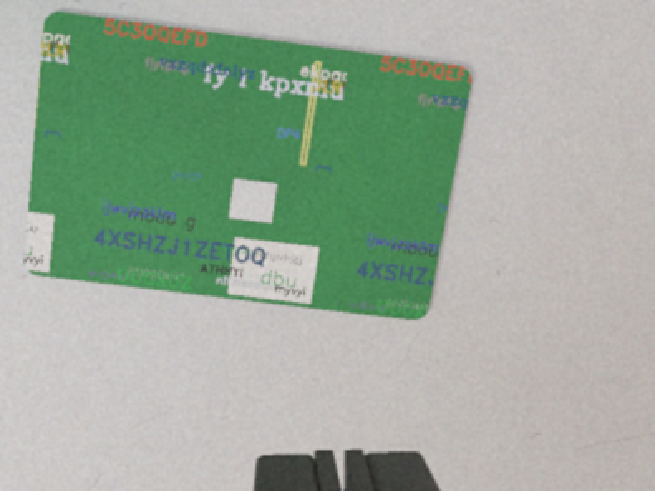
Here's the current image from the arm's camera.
- distance from camera to the spot at pixel x=372, y=410? A rough figure will do. Reply in plain English.
- Close to 22 cm.
- the spot at pixel x=178, y=118 further than 8.8 cm from cam
- Yep.
- How far away does the spot at pixel x=158, y=246 sit from the point where this was shot? A rough figure will do. Reply in plain English.
- Roughly 20 cm.
- Could you estimate how far the spot at pixel x=382, y=251 is from the camera? A rough figure will do. Reply in plain English.
- Depth: 21 cm.
- What's the distance to the card at x=241, y=166 from the camera position? A rough figure will do. Reply in plain English.
- About 20 cm from the camera.
- Quick one: depth of the spot at pixel x=216, y=27? A rough figure will do. Reply in plain English.
- The spot at pixel x=216, y=27 sits about 20 cm away.
- Using depth, how far is the spot at pixel x=382, y=251 from the card at x=241, y=166? A rough figure will do. Reply in plain English.
- I get 3 cm.
